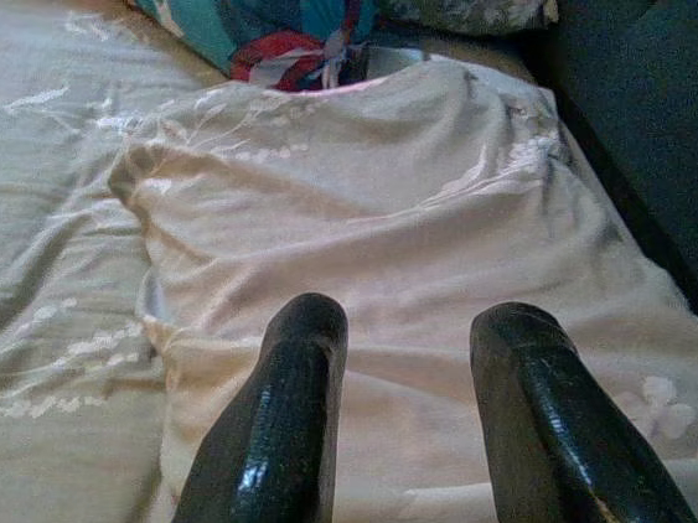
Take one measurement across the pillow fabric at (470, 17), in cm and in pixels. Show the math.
True size ~ 25.3 cm
Endpoints: (388, 17), (557, 17)
Size in pixels = 557 - 388 = 169 px
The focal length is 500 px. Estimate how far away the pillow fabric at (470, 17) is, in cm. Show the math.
Distance from the camera = focal length * true size / size in pixels = 500 * 25.3 / 169 = 74.9 cm
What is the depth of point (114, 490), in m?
0.321
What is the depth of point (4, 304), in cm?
40.1
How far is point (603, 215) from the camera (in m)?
0.392
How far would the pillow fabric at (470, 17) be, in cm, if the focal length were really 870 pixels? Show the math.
Distance from the camera = focal length * true size / size in pixels = 870 * 25.3 / 169 = 130.2 cm
